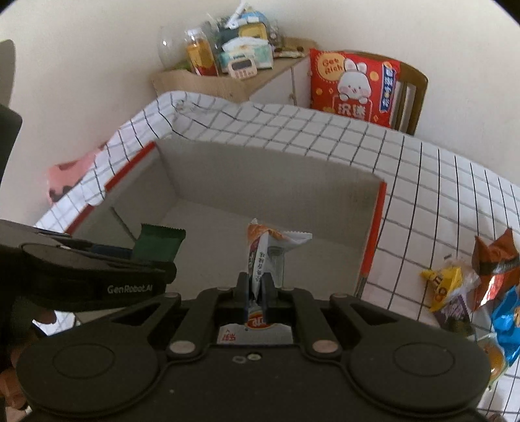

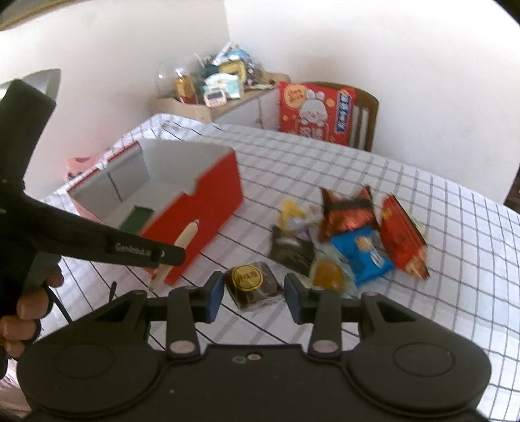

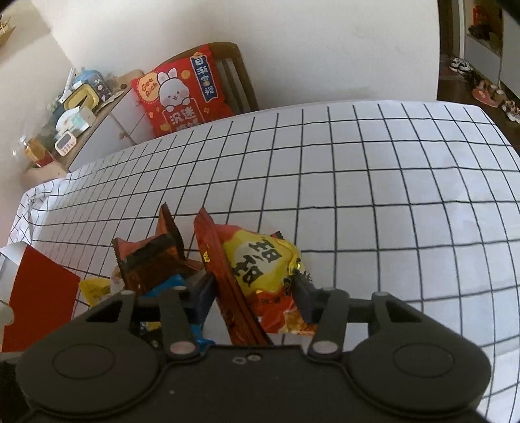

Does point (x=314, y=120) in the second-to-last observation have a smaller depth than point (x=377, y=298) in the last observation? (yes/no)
no
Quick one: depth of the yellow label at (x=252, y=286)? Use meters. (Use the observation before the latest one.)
0.131 m
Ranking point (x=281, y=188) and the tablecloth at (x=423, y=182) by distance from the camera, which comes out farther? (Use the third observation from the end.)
the tablecloth at (x=423, y=182)
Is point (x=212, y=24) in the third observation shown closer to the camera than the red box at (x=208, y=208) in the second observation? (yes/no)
no
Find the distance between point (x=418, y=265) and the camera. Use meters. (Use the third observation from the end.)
0.230 m
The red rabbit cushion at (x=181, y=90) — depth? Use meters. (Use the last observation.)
0.779 m
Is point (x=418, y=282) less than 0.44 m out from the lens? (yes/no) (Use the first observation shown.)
yes
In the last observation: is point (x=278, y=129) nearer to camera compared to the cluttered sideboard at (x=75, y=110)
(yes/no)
yes
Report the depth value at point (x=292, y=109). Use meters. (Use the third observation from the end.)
0.479 m
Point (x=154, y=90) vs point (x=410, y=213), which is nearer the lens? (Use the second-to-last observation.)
point (x=410, y=213)
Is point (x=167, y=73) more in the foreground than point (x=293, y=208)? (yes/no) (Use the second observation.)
no
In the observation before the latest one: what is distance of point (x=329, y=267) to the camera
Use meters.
0.282 m
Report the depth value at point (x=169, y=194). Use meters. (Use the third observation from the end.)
0.331 m
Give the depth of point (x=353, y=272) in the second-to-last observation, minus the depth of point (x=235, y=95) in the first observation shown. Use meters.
-0.228 m
